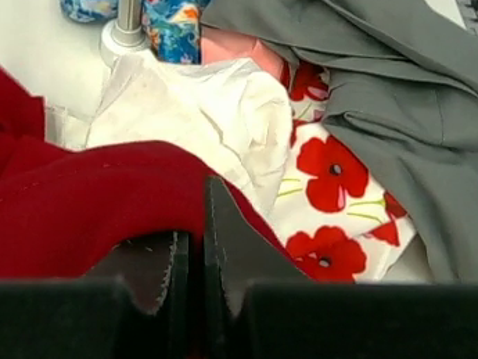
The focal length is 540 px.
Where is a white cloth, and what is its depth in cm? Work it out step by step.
Position in the image: (222, 111)
Edges: (110, 80), (288, 149)
Apparent span = sqrt((288 - 110)^2 + (149 - 80)^2) = 191 px
Actual span ≈ 15.6 cm
Distance from the camera = focal length * actual span / apparent span = 540 * 15.6 / 191 = 44.1 cm
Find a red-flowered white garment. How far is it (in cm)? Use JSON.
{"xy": [342, 229], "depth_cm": 43.3}
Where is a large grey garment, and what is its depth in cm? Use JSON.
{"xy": [420, 90], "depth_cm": 47.7}
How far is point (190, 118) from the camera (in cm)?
40.7
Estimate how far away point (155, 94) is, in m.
0.426
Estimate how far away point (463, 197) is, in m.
0.446
